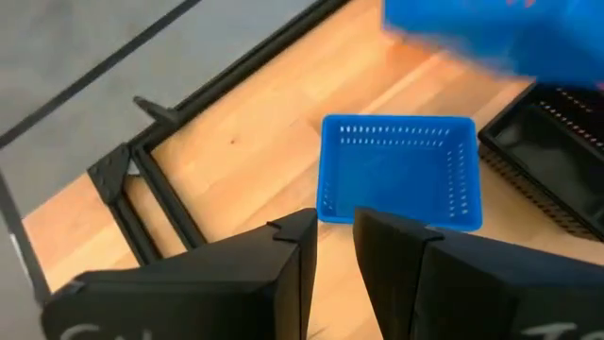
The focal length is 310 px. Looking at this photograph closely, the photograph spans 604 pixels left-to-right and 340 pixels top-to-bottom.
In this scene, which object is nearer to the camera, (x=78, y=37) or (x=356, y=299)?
(x=356, y=299)

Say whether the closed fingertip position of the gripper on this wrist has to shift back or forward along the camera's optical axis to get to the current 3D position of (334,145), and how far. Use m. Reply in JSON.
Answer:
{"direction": "forward", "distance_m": 0.251}

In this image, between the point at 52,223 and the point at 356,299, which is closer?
the point at 356,299

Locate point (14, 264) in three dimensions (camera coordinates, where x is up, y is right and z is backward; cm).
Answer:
(-39.4, -123.9, -129.4)

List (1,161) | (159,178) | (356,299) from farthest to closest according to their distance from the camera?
(1,161) > (159,178) > (356,299)

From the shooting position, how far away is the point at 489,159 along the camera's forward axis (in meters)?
0.346

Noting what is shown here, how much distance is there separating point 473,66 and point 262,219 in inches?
13.48

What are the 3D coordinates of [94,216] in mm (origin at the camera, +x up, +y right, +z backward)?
(-56, -267, -385)

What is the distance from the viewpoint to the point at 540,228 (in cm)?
33.3

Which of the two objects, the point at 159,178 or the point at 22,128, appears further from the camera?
the point at 22,128

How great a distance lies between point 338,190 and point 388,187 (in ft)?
0.194

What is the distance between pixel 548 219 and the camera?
0.334 meters

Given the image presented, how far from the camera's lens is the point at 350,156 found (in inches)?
14.86

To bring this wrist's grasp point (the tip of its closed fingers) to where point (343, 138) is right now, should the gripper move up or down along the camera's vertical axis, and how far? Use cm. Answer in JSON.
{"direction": "up", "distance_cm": 6.0}

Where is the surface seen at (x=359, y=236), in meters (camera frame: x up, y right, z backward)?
(-0.021, 0.018, -0.102)

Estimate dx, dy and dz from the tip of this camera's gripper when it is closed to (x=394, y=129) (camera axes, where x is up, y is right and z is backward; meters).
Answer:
(0.067, 0.091, -0.233)

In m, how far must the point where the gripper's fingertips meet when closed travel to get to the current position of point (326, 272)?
0.251

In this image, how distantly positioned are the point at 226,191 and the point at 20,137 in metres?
1.639

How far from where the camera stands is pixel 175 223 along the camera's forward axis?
365mm

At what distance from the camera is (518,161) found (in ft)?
0.992

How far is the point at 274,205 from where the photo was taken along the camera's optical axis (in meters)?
0.376

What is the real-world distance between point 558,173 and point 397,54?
24.4cm

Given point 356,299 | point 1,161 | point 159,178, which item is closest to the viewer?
point 356,299

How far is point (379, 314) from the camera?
0.278ft

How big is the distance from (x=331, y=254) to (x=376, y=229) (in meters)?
0.271

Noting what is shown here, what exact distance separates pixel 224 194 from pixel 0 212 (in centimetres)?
157.6

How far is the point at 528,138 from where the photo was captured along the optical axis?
361 mm
